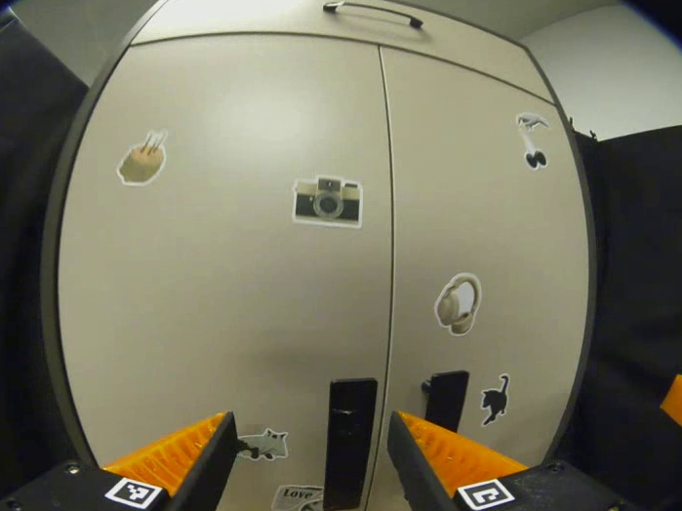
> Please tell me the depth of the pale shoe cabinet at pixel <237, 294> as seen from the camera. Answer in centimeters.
It's 19.1 cm away.
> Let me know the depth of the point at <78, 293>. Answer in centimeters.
16.4 cm, roughly.
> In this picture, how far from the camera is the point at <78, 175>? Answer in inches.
Looks like 6.6 in.
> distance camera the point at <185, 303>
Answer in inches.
7.2 in from the camera.
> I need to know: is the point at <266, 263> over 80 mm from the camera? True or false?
True
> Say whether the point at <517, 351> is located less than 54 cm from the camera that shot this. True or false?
True
